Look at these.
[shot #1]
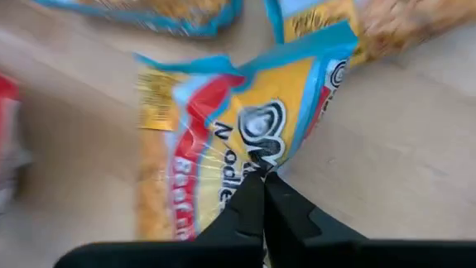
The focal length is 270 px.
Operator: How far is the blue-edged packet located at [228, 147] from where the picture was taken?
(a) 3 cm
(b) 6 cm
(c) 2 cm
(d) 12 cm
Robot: (d) 12 cm
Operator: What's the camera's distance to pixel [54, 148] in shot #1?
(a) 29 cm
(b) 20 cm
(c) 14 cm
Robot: (b) 20 cm
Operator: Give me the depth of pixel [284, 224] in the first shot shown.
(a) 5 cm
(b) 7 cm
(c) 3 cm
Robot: (b) 7 cm
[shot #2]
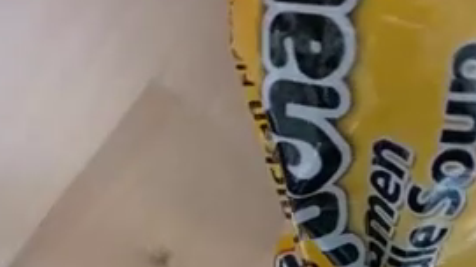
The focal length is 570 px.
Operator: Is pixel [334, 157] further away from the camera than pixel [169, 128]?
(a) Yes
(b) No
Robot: (b) No
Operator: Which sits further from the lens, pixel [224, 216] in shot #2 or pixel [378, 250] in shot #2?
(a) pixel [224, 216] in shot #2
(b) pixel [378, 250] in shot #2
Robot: (a) pixel [224, 216] in shot #2
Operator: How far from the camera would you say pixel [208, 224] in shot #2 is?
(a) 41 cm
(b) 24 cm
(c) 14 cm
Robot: (c) 14 cm
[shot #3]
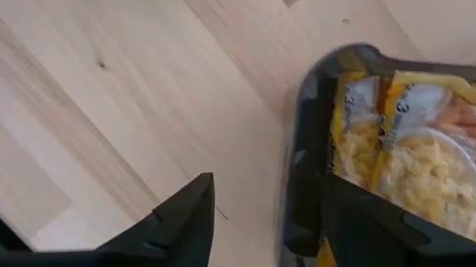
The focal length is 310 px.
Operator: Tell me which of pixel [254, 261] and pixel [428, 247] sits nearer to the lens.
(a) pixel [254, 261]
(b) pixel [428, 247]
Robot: (b) pixel [428, 247]
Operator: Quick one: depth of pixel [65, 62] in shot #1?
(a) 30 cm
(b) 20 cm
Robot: (b) 20 cm
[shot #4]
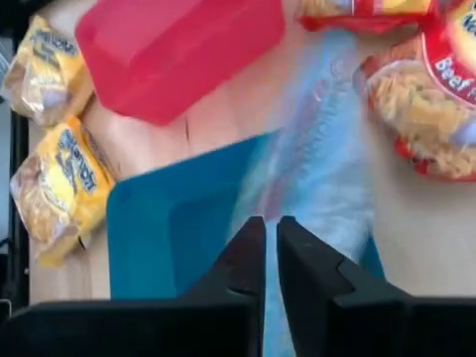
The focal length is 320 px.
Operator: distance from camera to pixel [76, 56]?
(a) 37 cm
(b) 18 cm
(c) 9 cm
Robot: (a) 37 cm
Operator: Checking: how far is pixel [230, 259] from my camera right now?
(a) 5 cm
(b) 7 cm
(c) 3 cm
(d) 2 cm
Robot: (b) 7 cm
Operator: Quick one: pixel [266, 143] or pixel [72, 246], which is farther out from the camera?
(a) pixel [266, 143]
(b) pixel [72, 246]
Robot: (b) pixel [72, 246]
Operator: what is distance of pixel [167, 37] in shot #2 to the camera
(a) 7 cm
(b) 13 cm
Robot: (b) 13 cm
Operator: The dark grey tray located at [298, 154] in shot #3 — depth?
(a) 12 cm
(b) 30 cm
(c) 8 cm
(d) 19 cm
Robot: (d) 19 cm
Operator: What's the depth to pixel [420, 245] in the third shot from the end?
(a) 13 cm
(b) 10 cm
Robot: (b) 10 cm
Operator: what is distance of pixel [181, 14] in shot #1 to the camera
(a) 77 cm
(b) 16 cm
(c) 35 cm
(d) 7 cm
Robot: (b) 16 cm
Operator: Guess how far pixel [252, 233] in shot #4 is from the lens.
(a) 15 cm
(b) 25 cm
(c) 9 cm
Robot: (c) 9 cm
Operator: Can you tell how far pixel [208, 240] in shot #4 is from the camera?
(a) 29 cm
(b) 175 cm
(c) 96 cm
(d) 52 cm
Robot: (a) 29 cm
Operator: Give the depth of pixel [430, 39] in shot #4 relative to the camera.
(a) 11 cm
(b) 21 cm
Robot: (b) 21 cm
